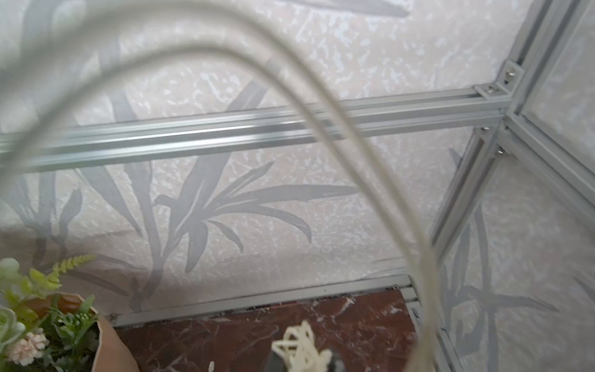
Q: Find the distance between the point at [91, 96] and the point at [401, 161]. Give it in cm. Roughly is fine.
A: 39 centimeters.
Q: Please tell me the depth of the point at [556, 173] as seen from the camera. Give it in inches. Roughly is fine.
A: 12 inches.
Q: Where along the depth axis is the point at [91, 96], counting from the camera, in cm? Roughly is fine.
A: 31 centimeters.
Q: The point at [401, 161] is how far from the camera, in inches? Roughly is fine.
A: 16 inches.
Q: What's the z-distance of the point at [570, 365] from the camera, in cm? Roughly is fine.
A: 32 centimeters.
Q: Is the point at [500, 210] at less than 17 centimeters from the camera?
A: No.
